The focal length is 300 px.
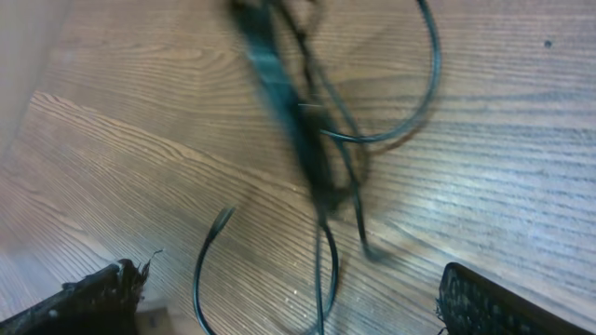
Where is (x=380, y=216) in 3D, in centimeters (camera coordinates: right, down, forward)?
(6.6, 3.9, 23.6)

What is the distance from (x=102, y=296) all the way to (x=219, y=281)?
9.16 inches

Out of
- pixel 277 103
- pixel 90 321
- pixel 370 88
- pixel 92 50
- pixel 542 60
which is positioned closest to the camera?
pixel 90 321

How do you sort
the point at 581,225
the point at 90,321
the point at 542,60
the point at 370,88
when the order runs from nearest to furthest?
1. the point at 90,321
2. the point at 581,225
3. the point at 542,60
4. the point at 370,88

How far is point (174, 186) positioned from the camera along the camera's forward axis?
0.354 meters

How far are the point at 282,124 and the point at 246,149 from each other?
48 millimetres

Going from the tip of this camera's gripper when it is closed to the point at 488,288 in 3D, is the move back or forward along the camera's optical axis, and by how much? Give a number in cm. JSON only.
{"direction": "back", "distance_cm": 2.1}

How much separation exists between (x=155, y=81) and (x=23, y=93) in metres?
0.416

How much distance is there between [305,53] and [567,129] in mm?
220

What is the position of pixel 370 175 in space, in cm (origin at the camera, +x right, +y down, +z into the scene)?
(6.1, 0.8, 24.7)

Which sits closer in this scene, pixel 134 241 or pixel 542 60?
pixel 542 60

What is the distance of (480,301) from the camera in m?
0.074

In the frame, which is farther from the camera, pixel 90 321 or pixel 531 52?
pixel 531 52

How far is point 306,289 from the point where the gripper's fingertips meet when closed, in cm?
17.0

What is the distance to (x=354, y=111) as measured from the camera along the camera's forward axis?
10.50 inches

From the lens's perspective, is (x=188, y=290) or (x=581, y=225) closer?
(x=581, y=225)

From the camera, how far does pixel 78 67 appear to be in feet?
1.808

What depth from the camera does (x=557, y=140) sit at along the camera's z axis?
194 millimetres

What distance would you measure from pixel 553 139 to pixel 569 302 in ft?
0.327

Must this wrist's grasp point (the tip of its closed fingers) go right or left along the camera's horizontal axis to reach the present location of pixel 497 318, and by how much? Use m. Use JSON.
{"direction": "right", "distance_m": 0.047}

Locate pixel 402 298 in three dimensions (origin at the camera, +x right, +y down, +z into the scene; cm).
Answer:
(7.7, 9.5, 21.5)

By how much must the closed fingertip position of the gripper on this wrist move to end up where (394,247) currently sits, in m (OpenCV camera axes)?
(0.074, 0.026, 0.131)

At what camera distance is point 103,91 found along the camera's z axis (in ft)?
1.593

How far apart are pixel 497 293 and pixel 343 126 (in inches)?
8.19

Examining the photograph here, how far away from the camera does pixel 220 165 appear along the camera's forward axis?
0.328 meters

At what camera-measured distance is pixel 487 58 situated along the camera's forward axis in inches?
8.84

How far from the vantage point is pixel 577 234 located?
7.05 inches
